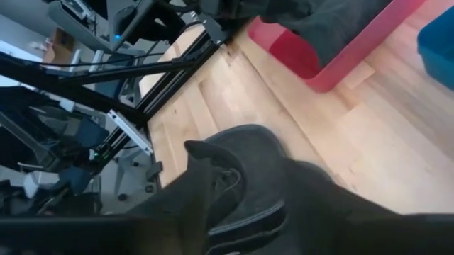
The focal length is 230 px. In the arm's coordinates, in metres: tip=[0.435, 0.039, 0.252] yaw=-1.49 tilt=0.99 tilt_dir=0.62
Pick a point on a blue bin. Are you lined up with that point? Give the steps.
Blue bin: at (435, 36)
Where the gripper would land if lowered vertically: (359, 211)
Offset right in the image: about 0.129 m
Offset up in the image: about 0.178 m
Image right, in the arm's axes = (cos(yaw), sin(yaw)) = (cos(-1.49), sin(-1.49)) = (0.081, -0.997)
Image up, in the arm's axes = (-sin(yaw), cos(yaw)) = (0.997, 0.081)
Move = offset right * image right + offset up * image up = 0.129 * (0.081, -0.997) + 0.178 * (0.997, 0.081) = (0.188, -0.114) m
Target = tip + move = (0.435, 0.039) + (0.188, -0.114) = (0.623, -0.075) m
Distance to move = sqrt(0.188^2 + (-0.114)^2) = 0.220 m
Lined up (within 0.02 m)? 0.220 >= 0.02, so no
